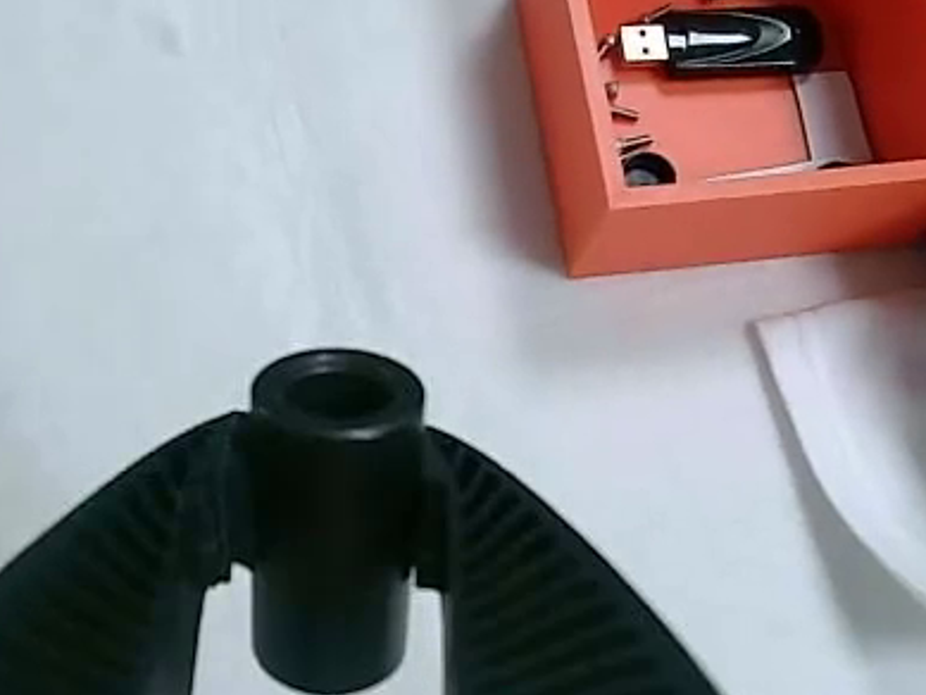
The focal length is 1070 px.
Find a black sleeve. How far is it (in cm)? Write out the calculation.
Position in the image: (332, 551)
Opposite edges: (335, 694), (342, 351)
Apparent size = √((342 − 335)² + (694 − 351)²) = 343 px
Actual size ≈ 4.3 cm
Depth = focal length × actual size ÷ apparent size = 1070 × 4.3 ÷ 343 = 13.4 cm
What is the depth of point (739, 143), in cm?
31.7
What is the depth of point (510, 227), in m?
0.310
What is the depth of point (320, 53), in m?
0.327
